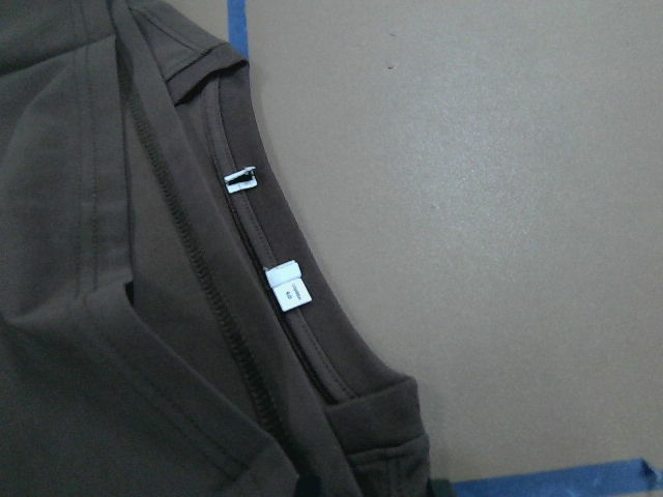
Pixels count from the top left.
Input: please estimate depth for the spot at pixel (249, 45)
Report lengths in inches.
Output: It's about 10 inches away.
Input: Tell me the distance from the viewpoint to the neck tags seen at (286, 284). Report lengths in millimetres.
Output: I'd say 190 millimetres.
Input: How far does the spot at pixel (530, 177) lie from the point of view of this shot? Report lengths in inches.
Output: About 8 inches from the camera.
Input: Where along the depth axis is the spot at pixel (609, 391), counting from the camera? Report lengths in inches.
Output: The depth is 7 inches.
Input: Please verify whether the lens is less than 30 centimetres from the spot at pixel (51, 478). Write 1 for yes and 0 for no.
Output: 1
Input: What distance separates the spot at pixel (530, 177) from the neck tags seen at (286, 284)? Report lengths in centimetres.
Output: It's about 11 centimetres.
